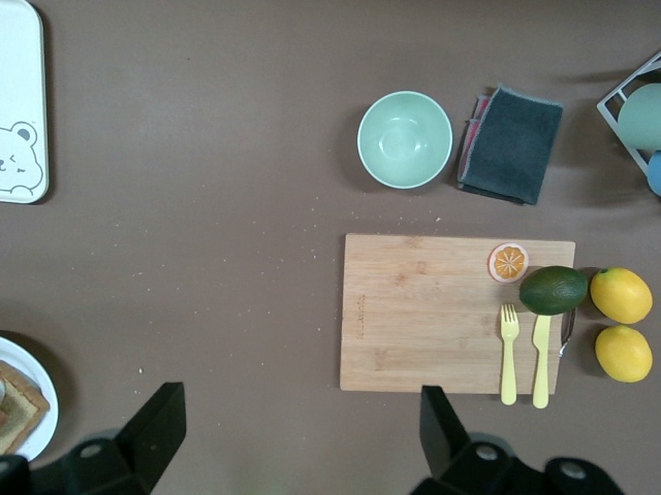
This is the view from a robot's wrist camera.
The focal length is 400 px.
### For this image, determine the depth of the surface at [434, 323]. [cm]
58.3

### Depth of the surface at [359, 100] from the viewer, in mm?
545

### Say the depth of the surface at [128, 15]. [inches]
20.7

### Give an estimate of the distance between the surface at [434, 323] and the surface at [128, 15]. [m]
0.596

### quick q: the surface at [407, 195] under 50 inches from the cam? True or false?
True

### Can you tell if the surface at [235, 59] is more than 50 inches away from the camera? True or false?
False

